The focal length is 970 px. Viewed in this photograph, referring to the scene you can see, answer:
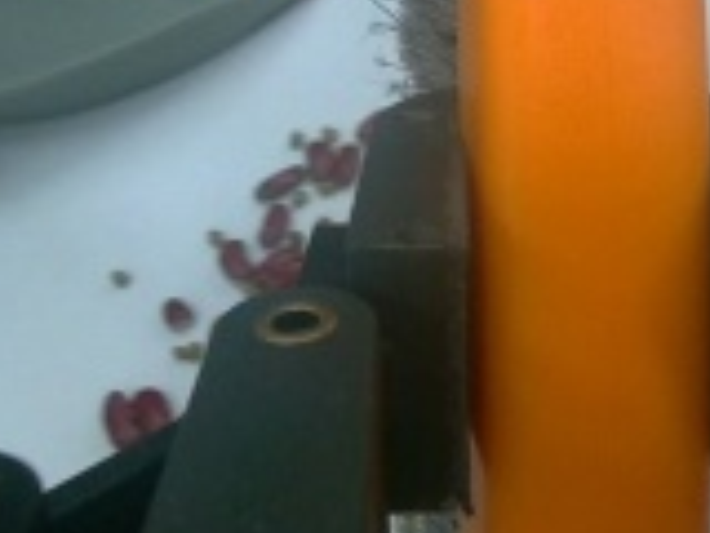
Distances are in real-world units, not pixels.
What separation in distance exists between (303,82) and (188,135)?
0.133 feet

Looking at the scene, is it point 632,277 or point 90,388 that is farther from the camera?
point 90,388

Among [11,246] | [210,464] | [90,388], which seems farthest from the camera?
[11,246]

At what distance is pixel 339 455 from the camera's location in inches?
2.38

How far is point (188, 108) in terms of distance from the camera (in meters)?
0.326

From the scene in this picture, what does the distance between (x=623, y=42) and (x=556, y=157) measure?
0.033ft

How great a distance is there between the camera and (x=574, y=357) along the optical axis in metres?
0.079

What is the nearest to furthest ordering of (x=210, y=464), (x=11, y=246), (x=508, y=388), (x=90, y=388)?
(x=210, y=464) < (x=508, y=388) < (x=90, y=388) < (x=11, y=246)

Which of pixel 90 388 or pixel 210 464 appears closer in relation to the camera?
pixel 210 464

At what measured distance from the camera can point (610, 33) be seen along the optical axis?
70 millimetres

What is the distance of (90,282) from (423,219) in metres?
0.233

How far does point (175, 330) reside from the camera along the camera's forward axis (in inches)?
10.88

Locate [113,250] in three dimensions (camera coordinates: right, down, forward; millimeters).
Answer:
(-70, -5, 299)

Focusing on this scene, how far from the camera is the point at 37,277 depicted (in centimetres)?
30.1

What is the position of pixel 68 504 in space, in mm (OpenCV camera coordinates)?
(-19, 16, 71)

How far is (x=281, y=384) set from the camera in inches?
2.65

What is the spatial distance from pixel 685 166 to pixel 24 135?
29.8cm

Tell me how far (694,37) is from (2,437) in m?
0.239

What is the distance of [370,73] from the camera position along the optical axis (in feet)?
1.028

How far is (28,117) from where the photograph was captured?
0.333 meters

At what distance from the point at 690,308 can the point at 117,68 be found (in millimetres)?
275

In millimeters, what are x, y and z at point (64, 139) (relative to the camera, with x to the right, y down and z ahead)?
(-94, -43, 333)
